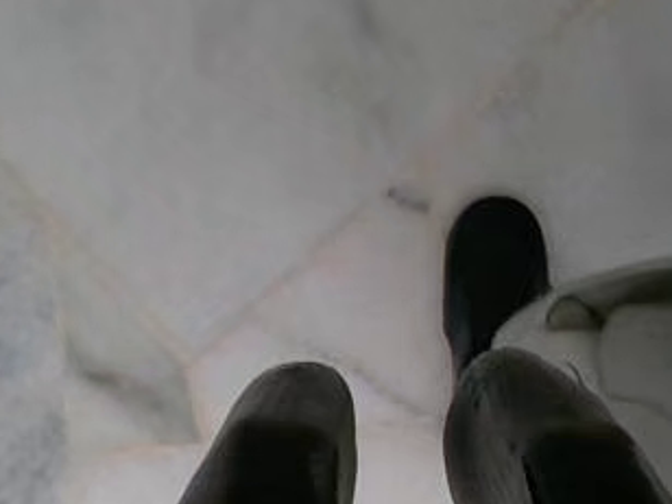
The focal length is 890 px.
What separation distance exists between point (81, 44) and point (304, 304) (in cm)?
25.3

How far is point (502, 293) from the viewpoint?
61.8 centimetres

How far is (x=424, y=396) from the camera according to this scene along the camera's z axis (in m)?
0.645

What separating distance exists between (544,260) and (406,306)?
4.05 inches

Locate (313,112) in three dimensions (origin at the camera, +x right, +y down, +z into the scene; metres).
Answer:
(-0.017, -0.099, 0.654)

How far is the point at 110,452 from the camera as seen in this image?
2.202ft

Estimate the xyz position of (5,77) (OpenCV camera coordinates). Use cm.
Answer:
(-24.8, -12.9, 67.9)

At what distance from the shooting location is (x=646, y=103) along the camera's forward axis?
2.071 feet

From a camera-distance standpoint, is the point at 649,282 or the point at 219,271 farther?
the point at 219,271

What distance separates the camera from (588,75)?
24.99 inches

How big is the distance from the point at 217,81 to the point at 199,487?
61.1cm

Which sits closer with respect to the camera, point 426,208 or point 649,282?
point 649,282

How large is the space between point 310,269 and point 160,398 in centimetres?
15.1

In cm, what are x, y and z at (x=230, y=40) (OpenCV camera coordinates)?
(-7.7, -15.2, 66.1)

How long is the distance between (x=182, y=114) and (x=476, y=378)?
1.958 ft

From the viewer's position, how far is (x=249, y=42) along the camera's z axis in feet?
2.162

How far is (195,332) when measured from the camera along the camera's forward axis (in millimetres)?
664

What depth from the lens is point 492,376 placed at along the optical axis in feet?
0.298

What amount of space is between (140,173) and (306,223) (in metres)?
0.130

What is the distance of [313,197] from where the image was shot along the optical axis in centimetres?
65.4

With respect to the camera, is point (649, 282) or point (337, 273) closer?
point (649, 282)
